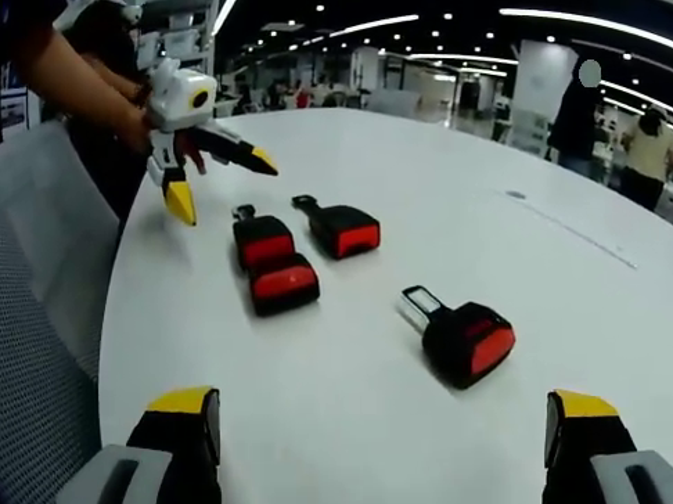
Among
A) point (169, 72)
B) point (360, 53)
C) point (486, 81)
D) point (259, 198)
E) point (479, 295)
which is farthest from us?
point (360, 53)

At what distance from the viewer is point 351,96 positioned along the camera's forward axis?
16.358 feet

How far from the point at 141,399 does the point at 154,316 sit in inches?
3.19

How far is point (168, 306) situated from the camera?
8.67 inches

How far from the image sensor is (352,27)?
195.65 inches

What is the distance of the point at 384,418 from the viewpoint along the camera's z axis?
0.15 meters

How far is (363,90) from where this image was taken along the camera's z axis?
504.6 cm

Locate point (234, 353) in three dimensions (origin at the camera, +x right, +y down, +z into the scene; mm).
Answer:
(-71, 69, 185)

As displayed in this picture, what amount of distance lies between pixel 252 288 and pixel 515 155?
939mm

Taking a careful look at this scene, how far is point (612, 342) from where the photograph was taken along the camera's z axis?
166 mm

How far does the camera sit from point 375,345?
0.634ft

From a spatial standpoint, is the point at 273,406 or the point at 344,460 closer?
the point at 344,460

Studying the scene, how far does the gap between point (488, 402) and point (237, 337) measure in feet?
0.57

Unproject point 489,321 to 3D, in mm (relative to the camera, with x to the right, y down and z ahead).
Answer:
(97, 45, 166)

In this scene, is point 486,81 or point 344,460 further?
point 486,81

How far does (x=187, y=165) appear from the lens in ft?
1.93

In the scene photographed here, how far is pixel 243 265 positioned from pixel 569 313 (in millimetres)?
305

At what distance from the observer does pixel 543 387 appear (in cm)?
14.9

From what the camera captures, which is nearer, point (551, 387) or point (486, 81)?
point (551, 387)

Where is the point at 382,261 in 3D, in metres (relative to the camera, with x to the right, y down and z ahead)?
(0.045, 0.009, 0.281)

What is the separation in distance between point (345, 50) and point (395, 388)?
269.65 inches

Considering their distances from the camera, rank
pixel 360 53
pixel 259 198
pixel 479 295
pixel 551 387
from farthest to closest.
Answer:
pixel 360 53 > pixel 259 198 > pixel 479 295 > pixel 551 387

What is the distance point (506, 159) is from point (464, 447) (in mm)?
822
